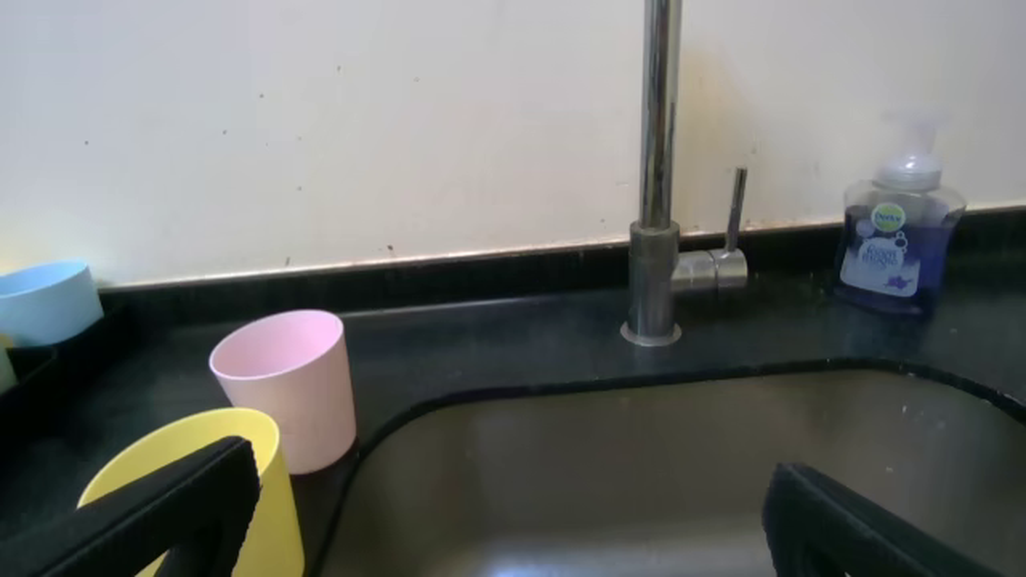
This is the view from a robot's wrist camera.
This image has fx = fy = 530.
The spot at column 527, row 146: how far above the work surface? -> Its height is 141 mm.
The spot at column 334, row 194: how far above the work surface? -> It's 115 mm up.
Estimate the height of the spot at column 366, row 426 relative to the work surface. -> It's 0 mm up.
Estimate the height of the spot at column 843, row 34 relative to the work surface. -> Its height is 207 mm.
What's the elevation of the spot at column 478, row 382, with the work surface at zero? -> It's 0 mm up.
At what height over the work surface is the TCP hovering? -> The drop is 167 mm.
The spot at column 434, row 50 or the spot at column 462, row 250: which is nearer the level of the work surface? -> It's the spot at column 462, row 250.
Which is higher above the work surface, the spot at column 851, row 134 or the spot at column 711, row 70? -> The spot at column 711, row 70 is higher.
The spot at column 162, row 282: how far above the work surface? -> It's 46 mm up.
